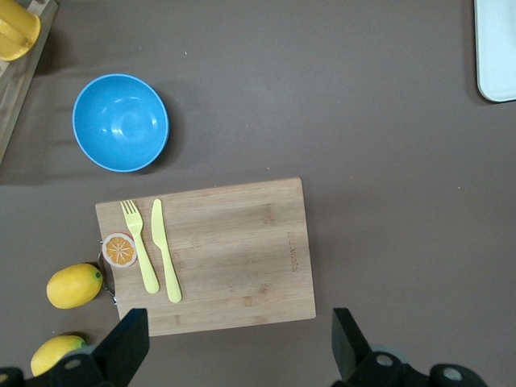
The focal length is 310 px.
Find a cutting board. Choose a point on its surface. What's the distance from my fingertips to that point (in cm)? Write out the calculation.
Where the fingertips would meet: pixel (240, 315), depth: about 16.4 cm
Cutting board: pixel (235, 251), depth: about 50.5 cm
Forward = object depth - fingertip depth = 50.5 - 16.4 = 34.1 cm
Right of the fingertips: about -3.1 cm
Down from the fingertips: about 2.5 cm
Total distance = sqrt(forward^2 + right^2 + down^2) = sqrt(34.1^2 + (-3.1)^2 + 2.5^2) = 34.3 cm
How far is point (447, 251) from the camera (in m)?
0.515
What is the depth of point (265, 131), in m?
0.488
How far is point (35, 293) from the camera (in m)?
0.534
